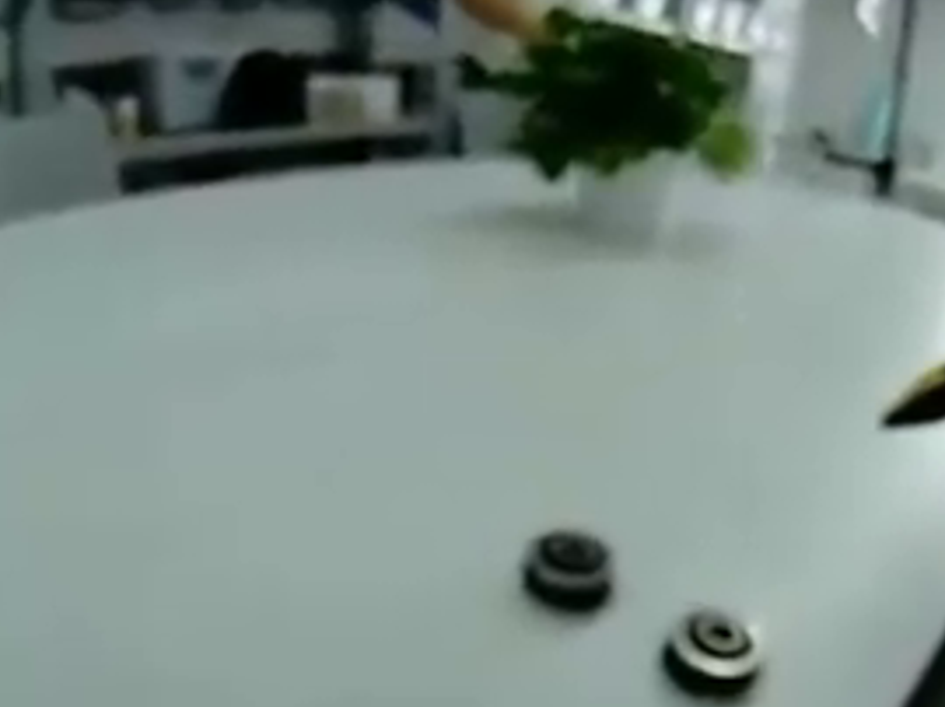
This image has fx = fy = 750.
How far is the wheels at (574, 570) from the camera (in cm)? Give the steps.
True span ≈ 3.9 cm
Opposite edges: (523, 570), (610, 570)
Span in pixels = 610 − 523 = 87 px
Distance = focal length × true span / span in pixels = 750 × 3.9 / 87 = 33.6 cm
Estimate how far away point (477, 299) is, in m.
0.69
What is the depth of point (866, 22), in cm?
170.1
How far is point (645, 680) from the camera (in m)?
0.29
